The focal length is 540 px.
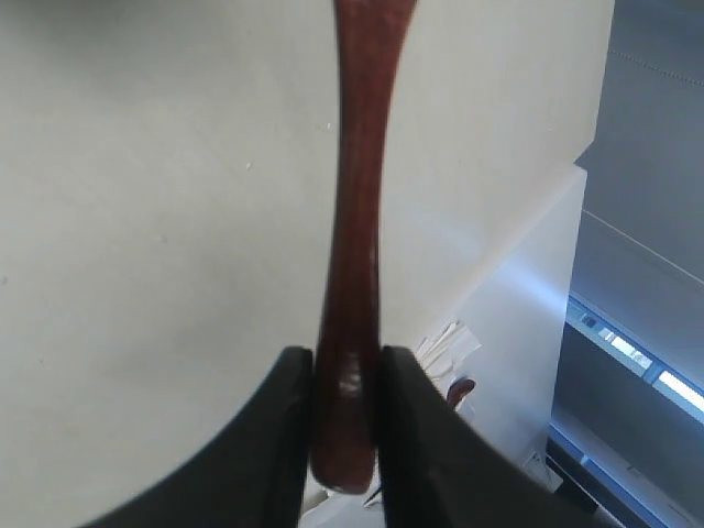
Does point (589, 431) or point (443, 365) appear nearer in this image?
point (443, 365)

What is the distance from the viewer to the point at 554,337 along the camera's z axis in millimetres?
1024

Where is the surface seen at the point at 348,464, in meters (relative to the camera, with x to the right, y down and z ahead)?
(-0.001, 0.045, 0.111)

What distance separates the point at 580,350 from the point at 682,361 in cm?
55.8

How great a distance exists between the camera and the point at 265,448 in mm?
77

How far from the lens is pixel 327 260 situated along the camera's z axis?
13.86 inches

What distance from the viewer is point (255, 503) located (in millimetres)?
63

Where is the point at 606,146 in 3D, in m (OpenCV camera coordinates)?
(0.457, -0.169, 0.977)

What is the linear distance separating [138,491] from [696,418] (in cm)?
213.7

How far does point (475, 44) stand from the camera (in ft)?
1.091

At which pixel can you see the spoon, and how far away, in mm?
(359,197), 101 mm

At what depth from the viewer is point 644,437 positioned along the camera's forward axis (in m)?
2.266

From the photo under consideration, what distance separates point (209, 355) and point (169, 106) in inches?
6.49

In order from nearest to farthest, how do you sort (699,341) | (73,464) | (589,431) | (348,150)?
(348,150), (73,464), (699,341), (589,431)

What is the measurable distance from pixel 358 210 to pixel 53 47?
0.431 feet

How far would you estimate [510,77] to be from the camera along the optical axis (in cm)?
38.5

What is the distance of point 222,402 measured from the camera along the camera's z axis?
364mm

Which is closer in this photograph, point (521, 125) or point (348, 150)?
point (348, 150)
